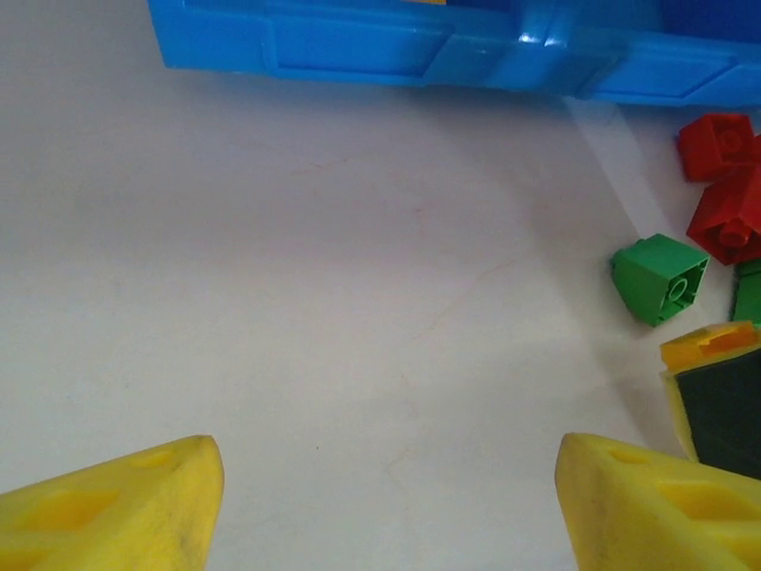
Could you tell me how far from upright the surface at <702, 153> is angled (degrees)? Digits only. 1
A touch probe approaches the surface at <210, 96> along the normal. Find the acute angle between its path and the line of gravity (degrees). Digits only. 0
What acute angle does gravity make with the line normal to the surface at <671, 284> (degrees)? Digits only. 44
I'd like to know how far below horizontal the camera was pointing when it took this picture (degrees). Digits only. 71
